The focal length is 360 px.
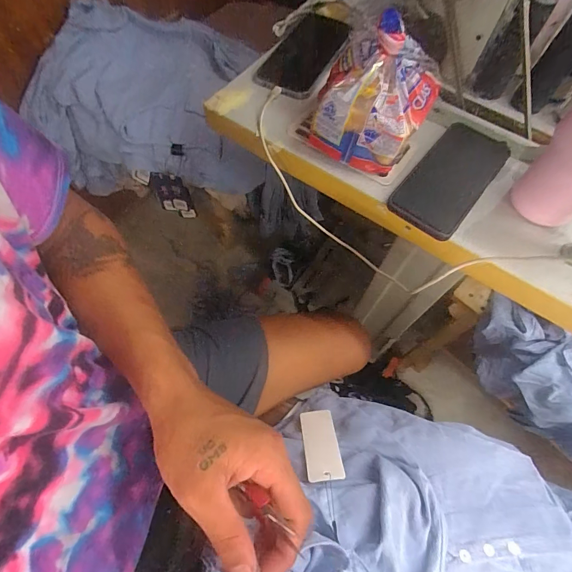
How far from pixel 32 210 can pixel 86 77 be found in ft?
2.02

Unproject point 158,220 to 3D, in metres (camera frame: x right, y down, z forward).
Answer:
(-0.410, -0.209, 1.162)

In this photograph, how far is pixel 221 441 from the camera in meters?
0.24

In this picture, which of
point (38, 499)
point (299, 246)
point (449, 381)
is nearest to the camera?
point (38, 499)

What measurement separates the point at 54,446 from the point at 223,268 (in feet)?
3.13

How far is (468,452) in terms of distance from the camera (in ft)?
1.55

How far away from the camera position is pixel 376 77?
361 mm

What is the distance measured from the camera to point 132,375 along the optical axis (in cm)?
28.9

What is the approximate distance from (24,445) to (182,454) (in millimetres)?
93

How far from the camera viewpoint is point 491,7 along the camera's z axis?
407mm

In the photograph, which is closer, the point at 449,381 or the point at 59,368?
the point at 59,368

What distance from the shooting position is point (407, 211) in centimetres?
38.7

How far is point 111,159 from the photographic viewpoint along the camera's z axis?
0.81 meters

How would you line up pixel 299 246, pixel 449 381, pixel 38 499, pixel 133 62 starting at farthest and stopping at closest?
pixel 299 246 → pixel 449 381 → pixel 133 62 → pixel 38 499

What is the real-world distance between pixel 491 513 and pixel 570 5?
0.61 meters

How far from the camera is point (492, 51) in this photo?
460 millimetres

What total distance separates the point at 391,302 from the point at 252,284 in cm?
49.5

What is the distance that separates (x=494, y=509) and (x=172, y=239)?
1064 millimetres

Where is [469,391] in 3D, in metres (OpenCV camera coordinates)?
(0.508, 0.292, 1.003)

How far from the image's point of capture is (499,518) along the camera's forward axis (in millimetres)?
422

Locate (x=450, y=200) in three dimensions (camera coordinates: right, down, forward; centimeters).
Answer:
(18.4, -9.5, 40.4)

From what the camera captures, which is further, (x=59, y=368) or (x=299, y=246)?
(x=299, y=246)

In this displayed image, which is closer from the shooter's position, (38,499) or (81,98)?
(38,499)
